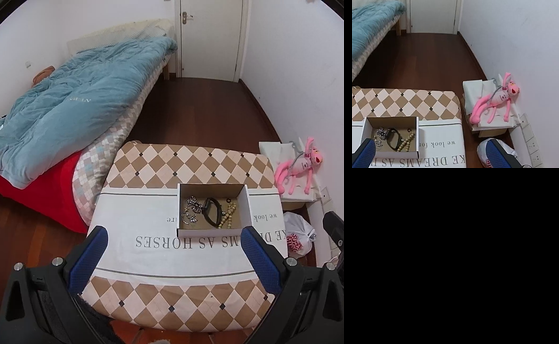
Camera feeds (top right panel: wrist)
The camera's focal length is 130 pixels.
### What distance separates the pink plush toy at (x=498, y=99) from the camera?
about 906 mm

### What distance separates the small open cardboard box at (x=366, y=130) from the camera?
about 341 mm

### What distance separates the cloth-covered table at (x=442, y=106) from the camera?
about 544 mm

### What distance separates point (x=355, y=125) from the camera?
about 384 mm

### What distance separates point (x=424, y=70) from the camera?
about 1452 mm

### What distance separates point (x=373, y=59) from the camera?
about 1485 mm

